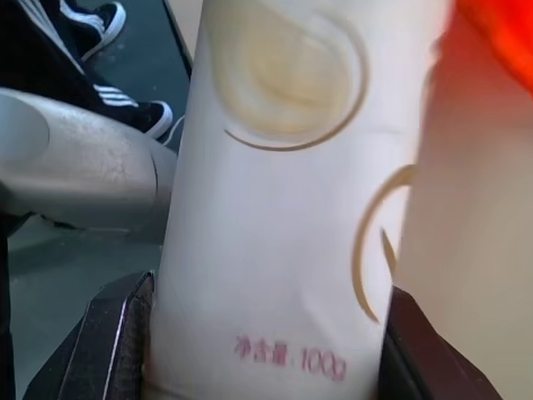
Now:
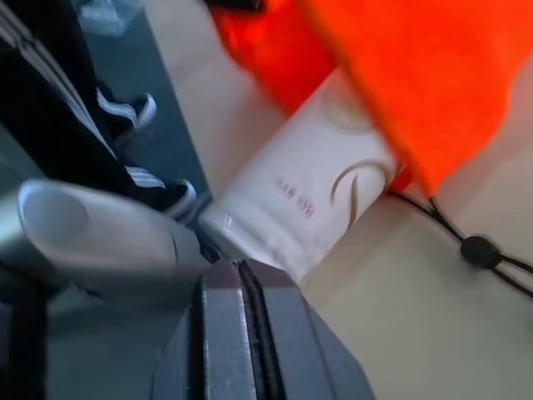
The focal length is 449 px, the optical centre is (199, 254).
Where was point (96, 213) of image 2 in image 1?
[59, 127]
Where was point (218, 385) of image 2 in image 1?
on the gripper
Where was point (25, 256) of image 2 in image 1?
out of view
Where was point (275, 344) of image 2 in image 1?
on the gripper
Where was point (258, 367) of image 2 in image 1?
on the gripper
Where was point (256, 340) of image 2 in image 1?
on the gripper
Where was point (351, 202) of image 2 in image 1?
moved
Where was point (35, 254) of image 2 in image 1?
out of view
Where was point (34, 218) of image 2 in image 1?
out of view
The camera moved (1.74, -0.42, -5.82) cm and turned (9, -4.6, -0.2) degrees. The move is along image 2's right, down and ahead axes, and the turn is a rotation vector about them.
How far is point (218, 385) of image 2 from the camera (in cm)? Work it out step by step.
Match in image 1: it moves with the camera, so can't triangulate
Estimated depth ≈ 6.0 cm
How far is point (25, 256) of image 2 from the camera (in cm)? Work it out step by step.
Match in image 1: out of view, so can't triangulate
Estimated depth ≈ 35.4 cm
